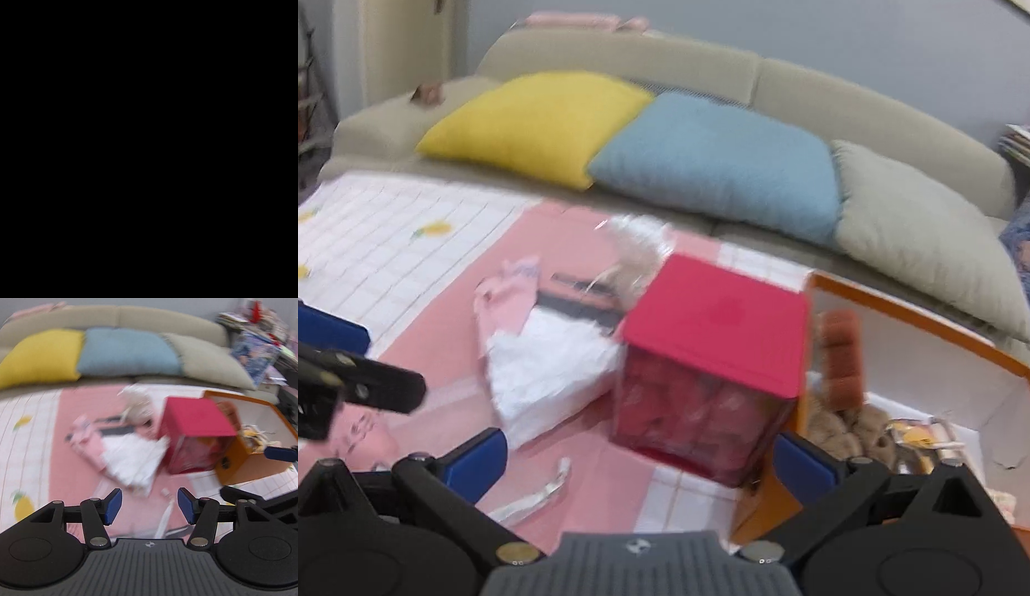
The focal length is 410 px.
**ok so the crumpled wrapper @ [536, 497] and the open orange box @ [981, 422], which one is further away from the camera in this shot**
The open orange box.

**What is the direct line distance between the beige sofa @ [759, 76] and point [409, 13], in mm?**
approx 2468 millimeters

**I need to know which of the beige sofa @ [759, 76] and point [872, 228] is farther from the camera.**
It would be the beige sofa @ [759, 76].

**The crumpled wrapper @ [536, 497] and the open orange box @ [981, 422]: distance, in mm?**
The distance is about 485 millimeters.

